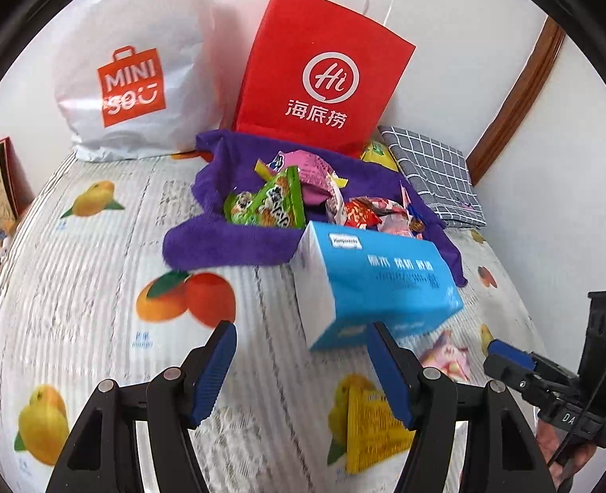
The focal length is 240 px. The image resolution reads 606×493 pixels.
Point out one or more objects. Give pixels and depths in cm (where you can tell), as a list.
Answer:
- yellow triangular packet (369, 431): 13.6 cm
- purple towel (234, 245): 19.5 cm
- grey checked cushion (437, 177): 49.1 cm
- red paper bag (318, 74): 28.3 cm
- blue tissue box (377, 280): 17.3 cm
- white plastic bag (135, 78)

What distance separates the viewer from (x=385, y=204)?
297mm

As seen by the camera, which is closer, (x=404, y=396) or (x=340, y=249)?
(x=404, y=396)

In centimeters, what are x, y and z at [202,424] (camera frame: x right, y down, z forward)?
(-6.5, 11.3, 11.6)

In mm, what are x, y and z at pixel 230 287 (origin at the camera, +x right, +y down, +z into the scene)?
(-61, 34, 196)

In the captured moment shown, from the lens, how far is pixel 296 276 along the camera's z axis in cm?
21.8

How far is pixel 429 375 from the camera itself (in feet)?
0.222

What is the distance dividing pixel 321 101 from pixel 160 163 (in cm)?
24.6

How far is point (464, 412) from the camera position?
55 mm

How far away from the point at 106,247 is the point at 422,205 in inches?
17.39

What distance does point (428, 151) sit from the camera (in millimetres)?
500

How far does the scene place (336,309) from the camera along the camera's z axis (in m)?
0.149

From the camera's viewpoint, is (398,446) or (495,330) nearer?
(398,446)

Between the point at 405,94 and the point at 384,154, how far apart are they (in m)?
0.172

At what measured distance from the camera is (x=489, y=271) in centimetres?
39.7

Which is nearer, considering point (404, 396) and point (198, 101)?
point (404, 396)

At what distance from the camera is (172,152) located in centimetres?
29.8

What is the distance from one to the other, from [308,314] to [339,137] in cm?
30.6
